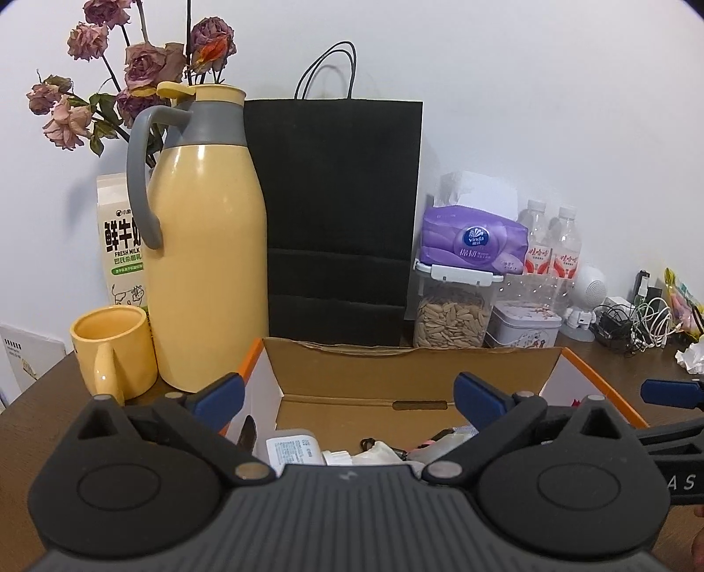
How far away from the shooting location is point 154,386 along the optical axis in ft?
1.033

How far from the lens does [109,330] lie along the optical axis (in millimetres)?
314

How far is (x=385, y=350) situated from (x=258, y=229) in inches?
6.75

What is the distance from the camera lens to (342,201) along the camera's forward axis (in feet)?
1.308

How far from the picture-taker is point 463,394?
127mm

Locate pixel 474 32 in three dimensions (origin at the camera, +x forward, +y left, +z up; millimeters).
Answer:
(396, -211, 445)

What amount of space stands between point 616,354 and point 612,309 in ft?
0.313

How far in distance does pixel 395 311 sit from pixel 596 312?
17.22 inches

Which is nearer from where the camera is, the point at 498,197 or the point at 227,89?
the point at 227,89

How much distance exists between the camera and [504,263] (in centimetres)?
37.6

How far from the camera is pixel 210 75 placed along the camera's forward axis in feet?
1.002

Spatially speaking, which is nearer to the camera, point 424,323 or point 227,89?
point 227,89

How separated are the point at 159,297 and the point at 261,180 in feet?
0.666

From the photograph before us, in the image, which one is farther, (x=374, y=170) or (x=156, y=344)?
(x=374, y=170)

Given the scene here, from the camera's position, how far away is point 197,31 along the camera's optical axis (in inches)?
10.01

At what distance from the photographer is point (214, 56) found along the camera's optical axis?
23.8 cm

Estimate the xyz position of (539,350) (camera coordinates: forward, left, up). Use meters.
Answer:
(0.310, -0.205, -0.060)

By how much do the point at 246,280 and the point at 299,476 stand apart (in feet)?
0.910

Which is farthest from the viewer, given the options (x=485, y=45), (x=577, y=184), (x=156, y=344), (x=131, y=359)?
(x=577, y=184)

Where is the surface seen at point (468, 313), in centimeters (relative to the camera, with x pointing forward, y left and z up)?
(41.1, -15.5, -2.5)

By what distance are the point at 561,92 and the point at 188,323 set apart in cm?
68.2

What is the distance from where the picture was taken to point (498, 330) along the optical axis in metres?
0.438

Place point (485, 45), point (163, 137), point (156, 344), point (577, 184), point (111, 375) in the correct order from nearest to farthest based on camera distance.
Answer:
point (111, 375)
point (156, 344)
point (163, 137)
point (485, 45)
point (577, 184)
